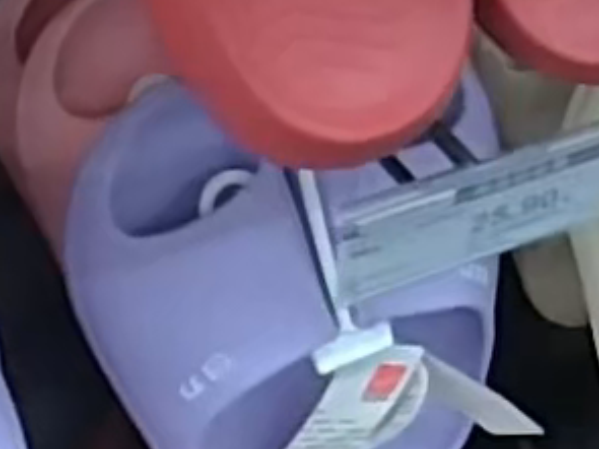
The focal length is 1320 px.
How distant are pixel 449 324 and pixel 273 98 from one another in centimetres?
31.5

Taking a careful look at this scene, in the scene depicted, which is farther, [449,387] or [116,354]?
[449,387]

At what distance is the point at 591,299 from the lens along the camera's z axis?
2.165 feet

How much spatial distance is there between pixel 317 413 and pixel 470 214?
257 mm

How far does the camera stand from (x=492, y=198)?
41.1 centimetres

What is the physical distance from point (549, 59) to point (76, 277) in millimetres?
272

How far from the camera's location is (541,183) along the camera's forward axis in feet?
1.366

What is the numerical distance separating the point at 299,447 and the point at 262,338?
0.089m

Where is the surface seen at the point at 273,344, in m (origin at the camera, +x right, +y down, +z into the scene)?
(-0.012, 0.054, 0.598)

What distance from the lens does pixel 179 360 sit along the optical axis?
595mm

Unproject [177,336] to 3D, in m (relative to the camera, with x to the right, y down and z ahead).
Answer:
(-0.054, 0.050, 0.592)

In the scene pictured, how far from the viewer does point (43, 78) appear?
65.2cm

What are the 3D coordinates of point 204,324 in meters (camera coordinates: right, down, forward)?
(-0.043, 0.044, 0.591)

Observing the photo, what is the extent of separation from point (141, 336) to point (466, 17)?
27.3 centimetres

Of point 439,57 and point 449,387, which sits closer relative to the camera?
point 439,57

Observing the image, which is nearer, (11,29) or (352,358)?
(352,358)

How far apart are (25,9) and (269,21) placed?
14.13 inches

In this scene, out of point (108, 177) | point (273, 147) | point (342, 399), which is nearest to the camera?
point (273, 147)

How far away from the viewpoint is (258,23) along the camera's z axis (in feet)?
1.157

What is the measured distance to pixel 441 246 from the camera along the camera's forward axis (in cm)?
42.0

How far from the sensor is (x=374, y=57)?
0.368 m

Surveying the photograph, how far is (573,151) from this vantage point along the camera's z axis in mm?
412

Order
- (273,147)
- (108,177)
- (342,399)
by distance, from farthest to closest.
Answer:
(342,399)
(108,177)
(273,147)
